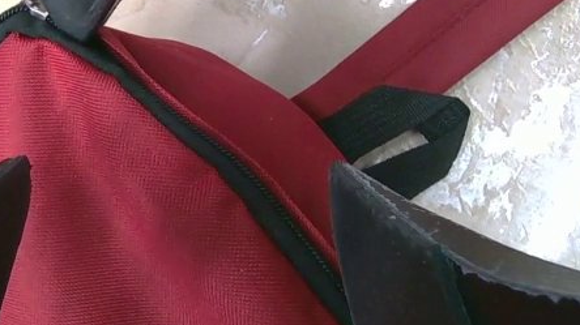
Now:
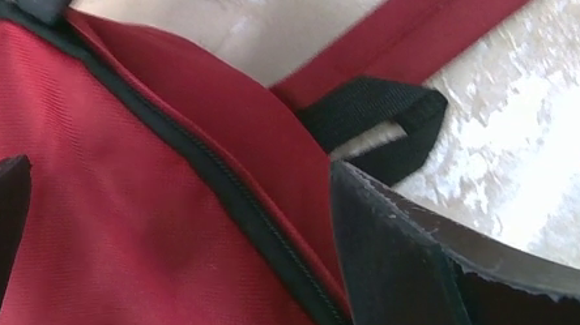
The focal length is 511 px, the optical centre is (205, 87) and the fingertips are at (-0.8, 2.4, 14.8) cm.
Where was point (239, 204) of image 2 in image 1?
[269, 211]
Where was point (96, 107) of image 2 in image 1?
[127, 119]
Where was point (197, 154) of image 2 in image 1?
[224, 162]
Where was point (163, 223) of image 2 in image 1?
[191, 229]
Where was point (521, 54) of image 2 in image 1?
[543, 62]
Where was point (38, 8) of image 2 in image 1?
[71, 25]
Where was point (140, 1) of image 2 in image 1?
[164, 16]
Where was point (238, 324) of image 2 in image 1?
out of view
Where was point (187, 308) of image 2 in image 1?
[215, 310]
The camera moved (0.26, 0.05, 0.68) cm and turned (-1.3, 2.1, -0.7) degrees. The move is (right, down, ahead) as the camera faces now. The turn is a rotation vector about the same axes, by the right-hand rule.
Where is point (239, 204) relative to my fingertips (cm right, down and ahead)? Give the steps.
In image 1: (269, 211)
Lens distortion: small
Without the rotation = (269, 211) rotated by (1.3, -2.1, 0.7) degrees = (248, 199)
Shift in x = 248 − 239 = 9 px, too small to triangulate
Estimated depth ≈ 15.5 cm
Right of the camera = (x − centre x) × depth ÷ focal length = (239 − 205) × 15.5 ÷ 511 = 1.0 cm
Down from the camera = (y − centre y) × depth ÷ focal length = (204 − 87) × 15.5 ÷ 511 = 3.5 cm
Offset = (right, down, depth) − fingertips = (1.0, 3.5, 15.5) − (-0.8, 2.4, 14.8) = (1.8, 1.1, 0.7) cm
Would the fingertips close on that exact spot? maybe
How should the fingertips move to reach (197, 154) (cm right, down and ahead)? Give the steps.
In image 1: (224, 162)
Lens distortion: small
Without the rotation = (224, 162) rotated by (1.3, -2.1, 0.7) degrees = (204, 150)
Shift in x = 204 − 197 = 7 px, too small to triangulate
Estimated depth ≈ 15.6 cm
Right of the camera = (x − centre x) × depth ÷ focal length = (197 − 205) × 15.6 ÷ 511 = -0.2 cm
Down from the camera = (y − centre y) × depth ÷ focal length = (154 − 87) × 15.6 ÷ 511 = 2.0 cm
Offset = (right, down, depth) − fingertips = (-0.2, 2.0, 15.6) − (-0.8, 2.4, 14.8) = (0.6, -0.4, 0.8) cm
Would the fingertips close on that exact spot? maybe
